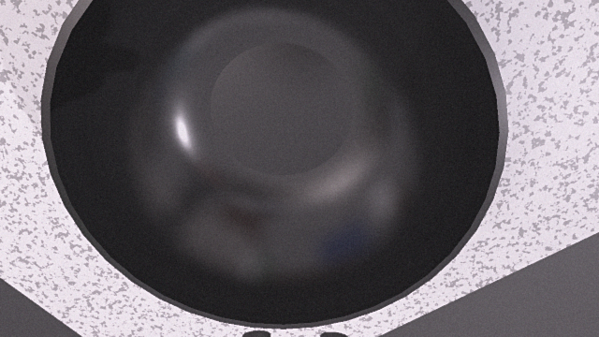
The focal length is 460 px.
> what depth is point column 138, row 315 at
The depth is 27.7 cm.
> Distance of the bowl seen at column 275, row 148 from the lens?
That's 21.6 cm.
> What distance separates point column 450, row 288 from the camera?
Estimated at 26.4 cm.
> At what distance from the camera does point column 497, row 124 appear?
The depth is 15.4 cm.
